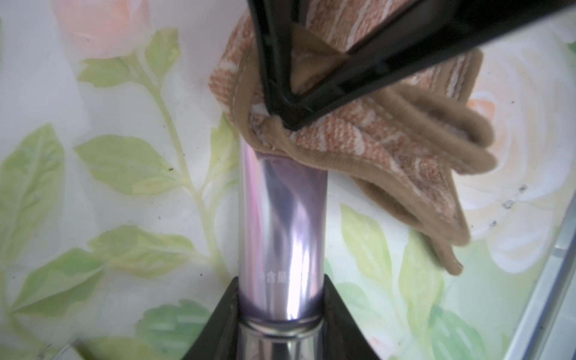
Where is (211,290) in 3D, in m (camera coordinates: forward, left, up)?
(0.094, 0.034, -0.050)

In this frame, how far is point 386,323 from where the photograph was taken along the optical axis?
104 mm

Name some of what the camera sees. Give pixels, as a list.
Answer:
- toothpaste tube (282, 224)

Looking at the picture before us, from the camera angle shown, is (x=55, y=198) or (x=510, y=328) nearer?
(x=55, y=198)

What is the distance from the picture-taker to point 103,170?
95 millimetres

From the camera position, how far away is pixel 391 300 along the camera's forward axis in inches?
4.15

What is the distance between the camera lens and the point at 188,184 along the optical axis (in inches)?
3.90

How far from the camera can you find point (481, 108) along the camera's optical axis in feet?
0.411

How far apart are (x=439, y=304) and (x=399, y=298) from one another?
0.024 m

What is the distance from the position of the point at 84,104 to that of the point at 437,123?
15.4cm

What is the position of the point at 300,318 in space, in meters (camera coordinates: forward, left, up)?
(0.072, -0.006, -0.048)

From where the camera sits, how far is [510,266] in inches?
4.55

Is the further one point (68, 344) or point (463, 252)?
point (463, 252)

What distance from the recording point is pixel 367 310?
0.103 meters

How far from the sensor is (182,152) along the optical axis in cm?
10.0

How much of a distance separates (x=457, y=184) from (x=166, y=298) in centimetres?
16.4

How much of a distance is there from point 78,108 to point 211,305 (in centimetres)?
10.9
